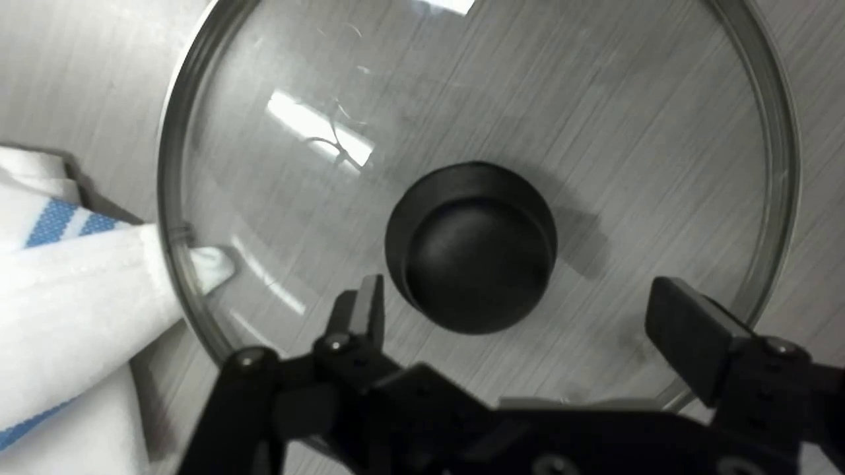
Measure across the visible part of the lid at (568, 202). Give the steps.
Real span: about 24.7 cm
Opposite edges: (160, 202), (793, 202)
Apparent span = 793 - 160 = 633 px
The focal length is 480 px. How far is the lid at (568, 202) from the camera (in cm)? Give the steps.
Depth = focal length * real span / apparent span = 480 * 24.7 / 633 = 18.7 cm
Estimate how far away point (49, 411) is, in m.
0.19
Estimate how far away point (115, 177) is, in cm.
20.3
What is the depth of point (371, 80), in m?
0.18
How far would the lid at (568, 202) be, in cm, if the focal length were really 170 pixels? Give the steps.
Depth = focal length * real span / apparent span = 170 * 24.7 / 633 = 6.6 cm
